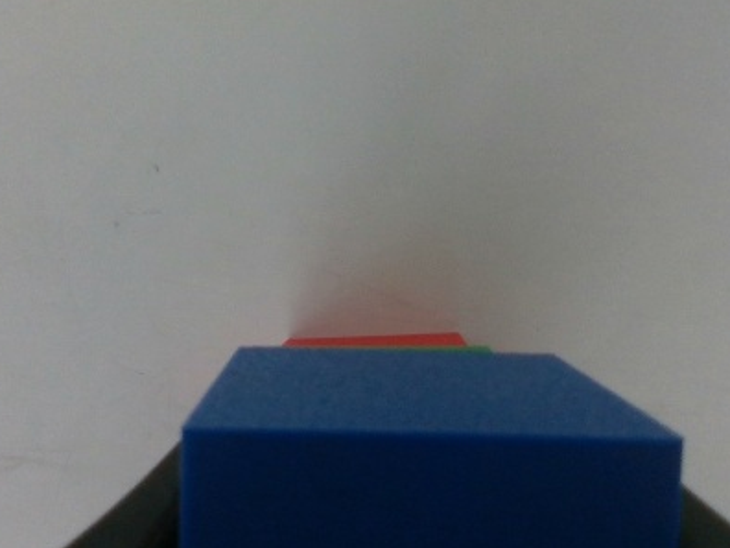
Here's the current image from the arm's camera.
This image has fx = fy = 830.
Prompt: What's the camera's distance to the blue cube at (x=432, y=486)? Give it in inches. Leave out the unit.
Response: 3.5

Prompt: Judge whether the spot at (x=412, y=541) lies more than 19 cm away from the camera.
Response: nope

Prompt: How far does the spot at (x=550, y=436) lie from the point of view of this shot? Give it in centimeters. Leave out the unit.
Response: 9.1

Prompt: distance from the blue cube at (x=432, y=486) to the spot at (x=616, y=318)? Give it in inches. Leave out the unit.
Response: 6.4

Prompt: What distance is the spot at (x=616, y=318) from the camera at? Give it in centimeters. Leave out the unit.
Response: 23.7

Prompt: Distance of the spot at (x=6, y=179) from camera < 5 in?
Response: nope

